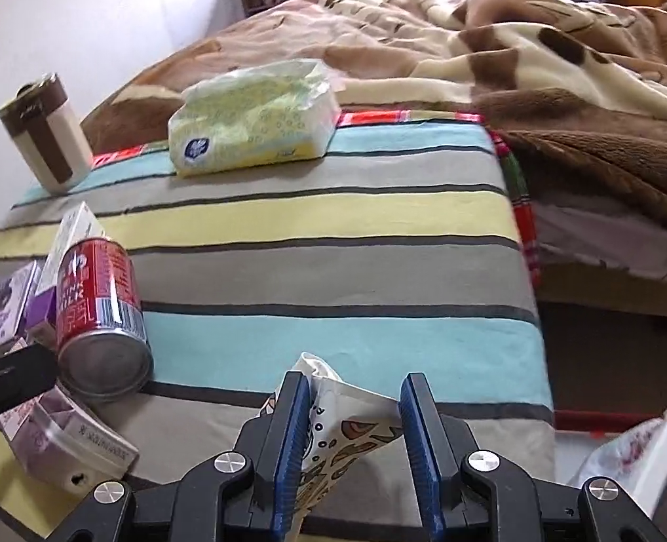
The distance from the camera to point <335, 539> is 0.122 metres.
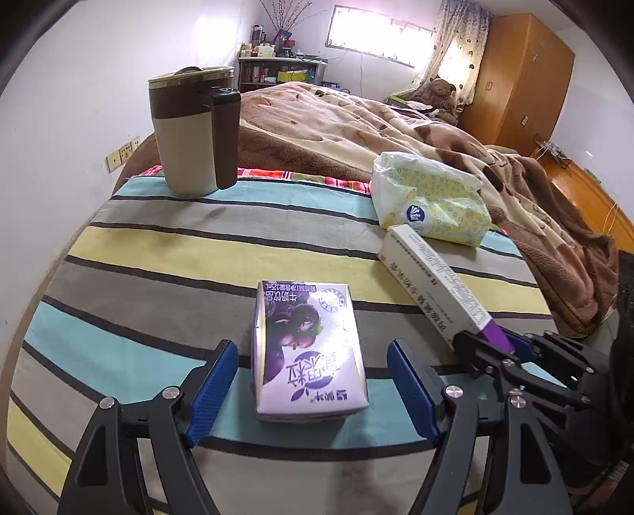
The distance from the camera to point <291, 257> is 0.190 metres.
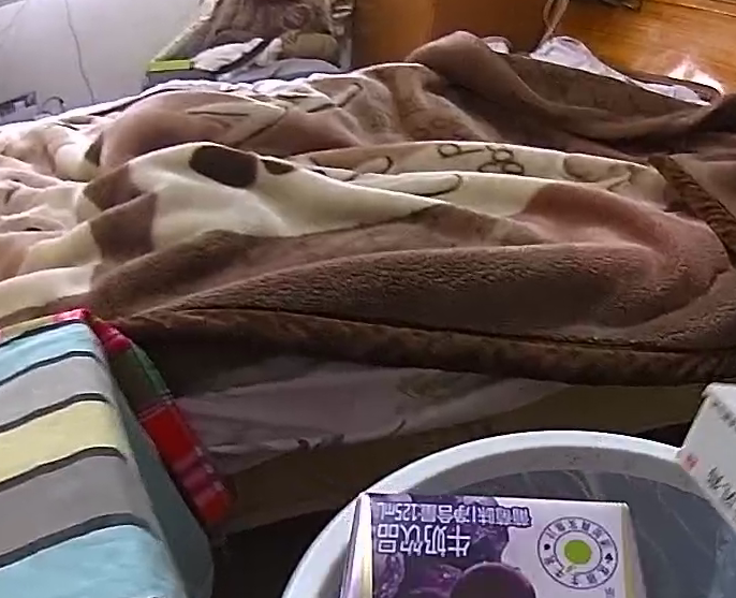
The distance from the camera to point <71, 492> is 0.268 metres.
